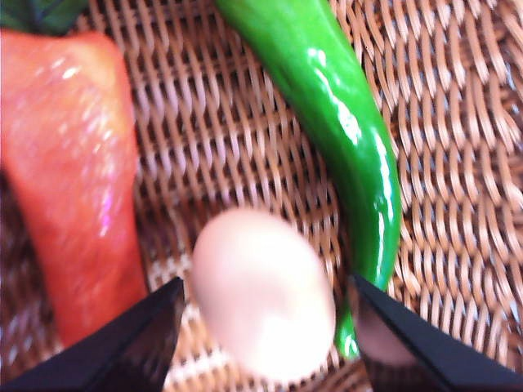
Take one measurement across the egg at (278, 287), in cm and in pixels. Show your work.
Physical size: about 4.3 cm
Edge pixels: (205, 322), (324, 267)
Size in pixels = sqrt((324 - 205)^2 + (322 - 267)^2) = 131 px
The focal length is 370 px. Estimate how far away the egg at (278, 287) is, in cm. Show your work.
Distance from the camera = focal length * physical size / size in pixels = 370 * 4.3 / 131 = 12.1 cm
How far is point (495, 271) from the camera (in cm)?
14.4
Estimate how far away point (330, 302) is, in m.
0.126
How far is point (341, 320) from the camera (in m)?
0.154
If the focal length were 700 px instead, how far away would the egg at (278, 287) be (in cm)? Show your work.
Distance from the camera = focal length * physical size / size in pixels = 700 * 4.3 / 131 = 23.0 cm
